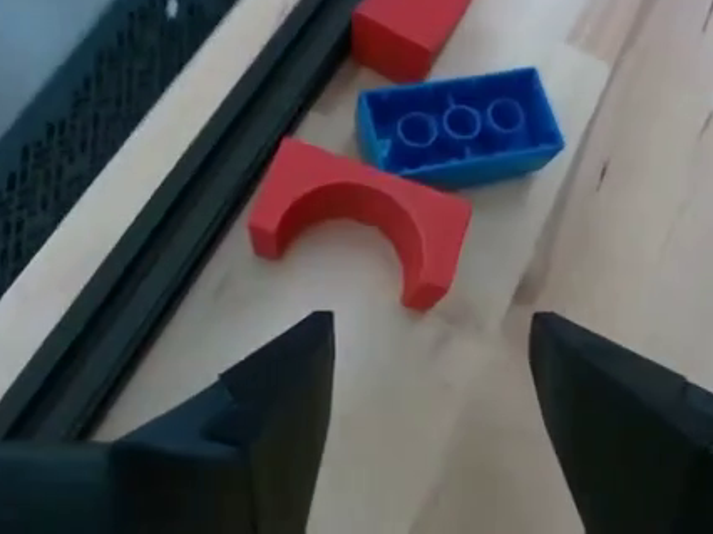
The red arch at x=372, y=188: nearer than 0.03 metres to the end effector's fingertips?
No.
